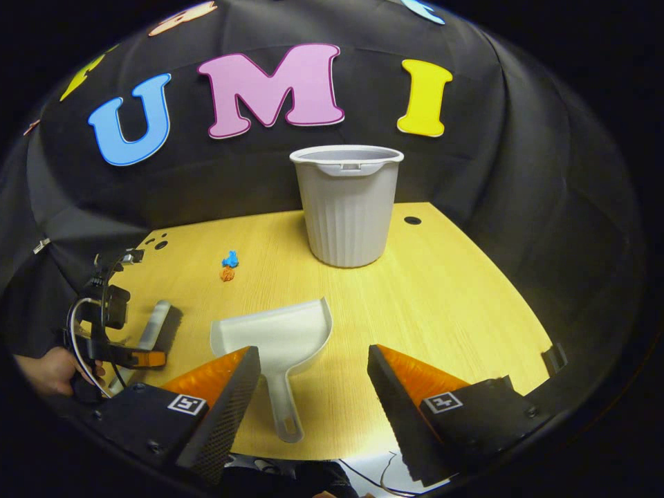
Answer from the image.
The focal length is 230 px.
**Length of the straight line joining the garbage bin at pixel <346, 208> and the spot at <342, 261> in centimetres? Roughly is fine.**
14 cm

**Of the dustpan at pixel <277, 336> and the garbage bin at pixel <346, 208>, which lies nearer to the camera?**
the dustpan

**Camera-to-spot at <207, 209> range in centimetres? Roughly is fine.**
68 cm

